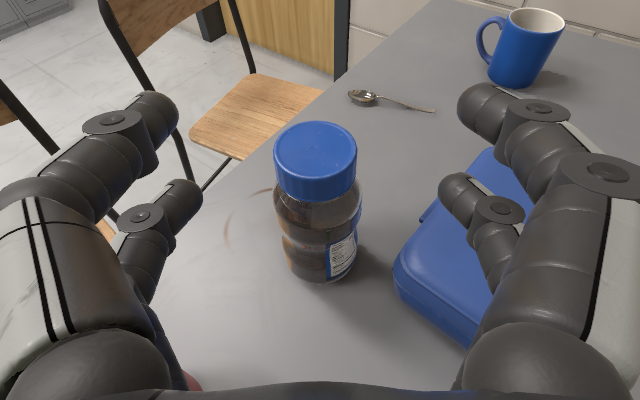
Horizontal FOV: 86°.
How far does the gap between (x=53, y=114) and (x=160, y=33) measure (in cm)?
130.7

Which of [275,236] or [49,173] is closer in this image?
[49,173]

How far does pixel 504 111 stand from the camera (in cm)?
10.4

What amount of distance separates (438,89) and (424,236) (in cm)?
34.7

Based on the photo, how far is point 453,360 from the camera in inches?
12.72

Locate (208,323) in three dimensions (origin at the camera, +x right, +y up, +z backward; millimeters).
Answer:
(-112, -124, -349)

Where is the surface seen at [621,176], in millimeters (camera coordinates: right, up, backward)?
(61, 5, -70)

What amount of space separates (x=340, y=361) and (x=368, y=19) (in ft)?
4.48

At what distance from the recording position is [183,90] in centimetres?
180.9

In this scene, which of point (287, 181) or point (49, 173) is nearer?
point (49, 173)

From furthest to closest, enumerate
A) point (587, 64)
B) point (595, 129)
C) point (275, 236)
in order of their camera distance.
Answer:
point (587, 64) > point (595, 129) > point (275, 236)

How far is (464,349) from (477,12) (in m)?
0.70

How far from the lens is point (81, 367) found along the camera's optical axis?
4.2 cm

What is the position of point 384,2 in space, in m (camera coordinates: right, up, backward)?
(0.239, 0.731, -1.283)

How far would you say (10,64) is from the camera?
2001 millimetres

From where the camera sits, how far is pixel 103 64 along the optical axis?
197.7 centimetres

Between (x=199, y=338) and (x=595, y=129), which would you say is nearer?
(x=199, y=338)

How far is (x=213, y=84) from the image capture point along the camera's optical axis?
1834mm

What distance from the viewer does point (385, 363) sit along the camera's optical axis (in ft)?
1.06

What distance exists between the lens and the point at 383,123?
1.721 feet

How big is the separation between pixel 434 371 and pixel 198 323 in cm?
23.2

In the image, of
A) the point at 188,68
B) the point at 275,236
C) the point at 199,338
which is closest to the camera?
the point at 199,338

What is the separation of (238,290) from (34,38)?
272.0 centimetres
